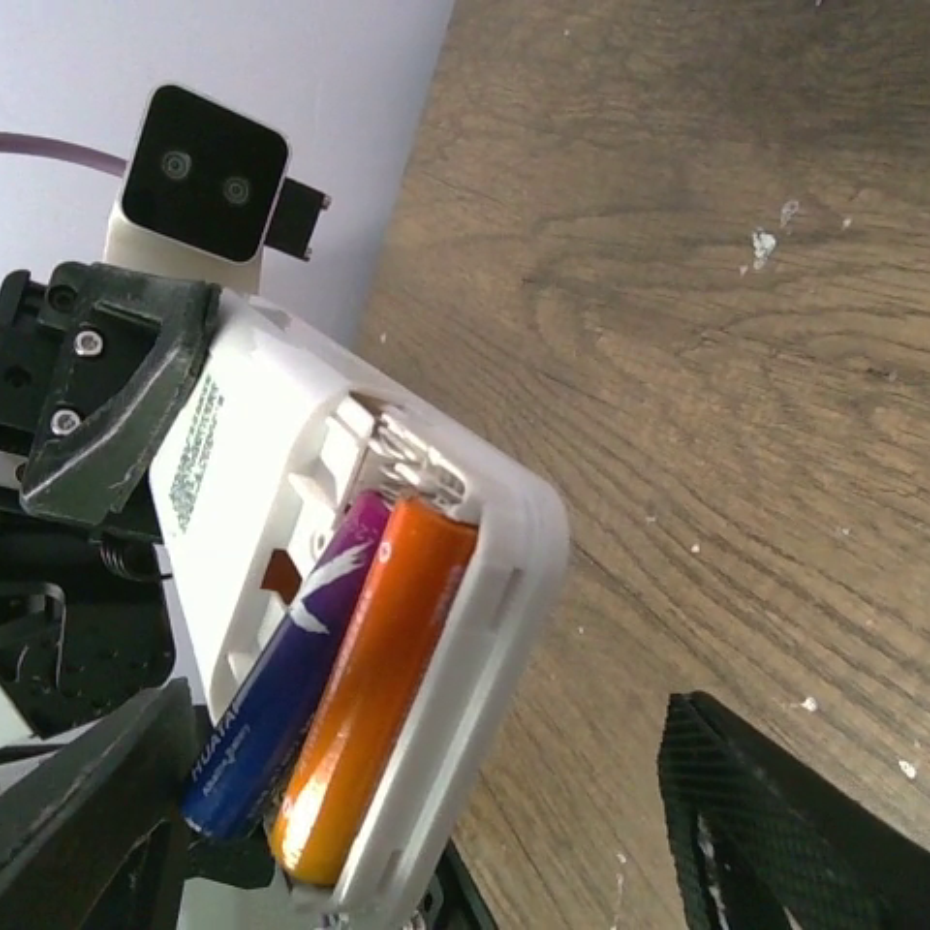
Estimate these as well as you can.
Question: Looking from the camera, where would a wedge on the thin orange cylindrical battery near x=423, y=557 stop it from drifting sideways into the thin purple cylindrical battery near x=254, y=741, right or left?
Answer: left

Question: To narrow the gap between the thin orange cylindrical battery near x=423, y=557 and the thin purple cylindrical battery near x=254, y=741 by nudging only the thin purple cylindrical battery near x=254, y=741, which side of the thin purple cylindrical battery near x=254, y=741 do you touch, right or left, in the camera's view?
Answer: left

